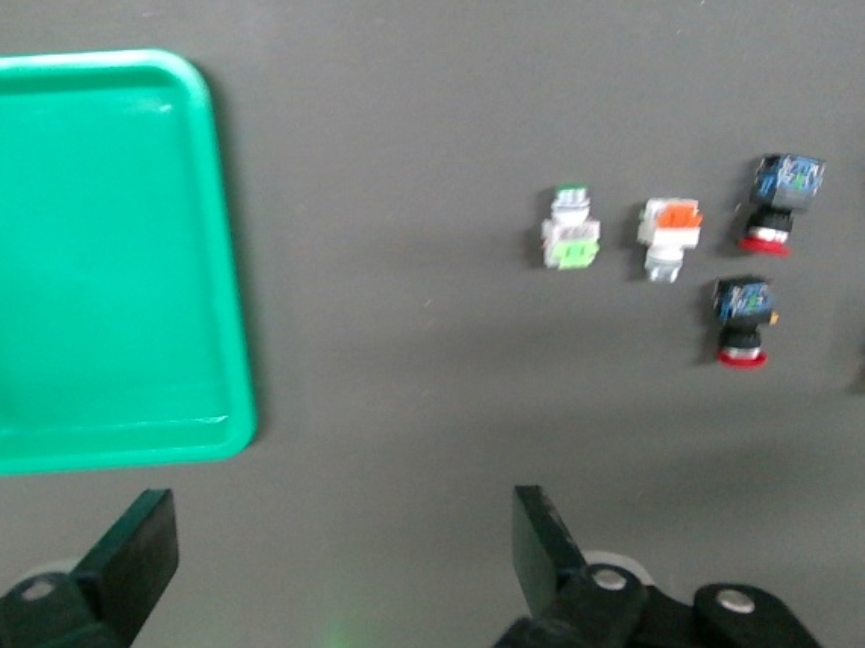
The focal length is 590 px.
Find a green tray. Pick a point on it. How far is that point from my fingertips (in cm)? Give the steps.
Where the fingertips would meet: at (347, 527), depth ≈ 16.4 cm
Green tray: at (67, 292), depth ≈ 48.6 cm
Forward = object depth − fingertip depth = 48.6 − 16.4 = 32.2 cm
Right of the fingertips ≈ -25.3 cm
Down from the fingertips ≈ -7.3 cm
Straight-line distance = √(forward² + right² + down²) = √(32.2² + (-25.3)² + (-7.3)²) = 41.6 cm
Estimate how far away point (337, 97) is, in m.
0.447
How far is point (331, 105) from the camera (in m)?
0.449
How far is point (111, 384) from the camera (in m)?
0.515
